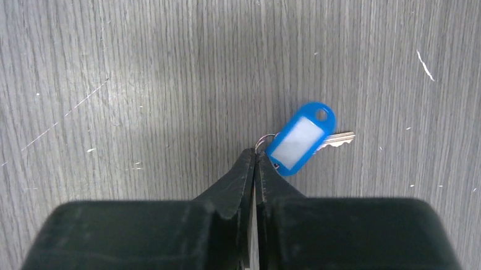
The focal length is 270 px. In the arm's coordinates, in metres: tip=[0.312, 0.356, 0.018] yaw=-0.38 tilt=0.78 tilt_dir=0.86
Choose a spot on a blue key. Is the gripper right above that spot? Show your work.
Blue key: pixel (301, 138)
Where the gripper would land: (252, 156)
Offset right in the image ≈ 0.025 m
Offset up in the image ≈ 0.011 m
Image right, in the arm's axes = (cos(yaw), sin(yaw)) = (cos(-0.38), sin(-0.38)) = (0.929, -0.371)
Image up, in the arm's axes = (-sin(yaw), cos(yaw)) = (0.371, 0.929)
Move = offset right · image right + offset up · image up = 0.025 · (0.929, -0.371) + 0.011 · (0.371, 0.929) = (0.027, 0.001) m
New position = tip + move = (0.312, 0.356) + (0.027, 0.001) = (0.339, 0.357) m
Length of the move = √(0.027² + 0.001²) = 0.027 m
Lined up (within 0.02 m)? 0.027 ≥ 0.02, so no
